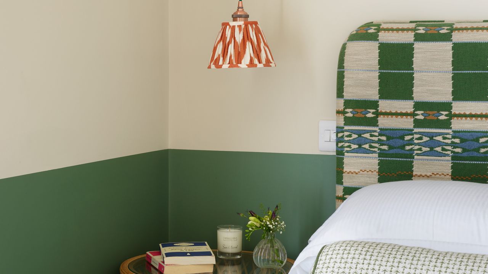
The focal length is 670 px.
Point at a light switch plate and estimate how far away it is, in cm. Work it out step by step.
Location: (327, 135)
Endpoints: (327, 120), (327, 150)
Span in the image = 150 - 120 = 30 px
Physical span ≈ 9.2 cm
Distance from the camera = focal length * physical span / span in the image = 670 * 9.2 / 30 = 205.5 cm
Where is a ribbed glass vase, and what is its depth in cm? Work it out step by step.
Location: (270, 253)
Endpoints: (269, 267), (270, 233)
Span in the image = sqrt((270 - 269)^2 + (267 - 233)^2) = 34 px
Physical span ≈ 9.6 cm
Distance from the camera = focal length * physical span / span in the image = 670 * 9.6 / 34 = 189.2 cm
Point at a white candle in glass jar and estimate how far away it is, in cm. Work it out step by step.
Location: (229, 239)
Endpoints: (228, 225), (231, 253)
Span in the image = sqrt((231 - 228)^2 + (253 - 225)^2) = 28 px
Physical span ≈ 8.3 cm
Distance from the camera = focal length * physical span / span in the image = 670 * 8.3 / 28 = 198.6 cm
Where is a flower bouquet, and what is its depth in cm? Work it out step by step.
Location: (268, 241)
Endpoints: (261, 204), (272, 267)
Span in the image = sqrt((272 - 261)^2 + (267 - 204)^2) = 64 px
Physical span ≈ 18.1 cm
Distance from the camera = focal length * physical span / span in the image = 670 * 18.1 / 64 = 189.5 cm
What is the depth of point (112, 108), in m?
1.89
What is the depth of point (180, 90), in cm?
219.0
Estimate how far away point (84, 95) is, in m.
1.77
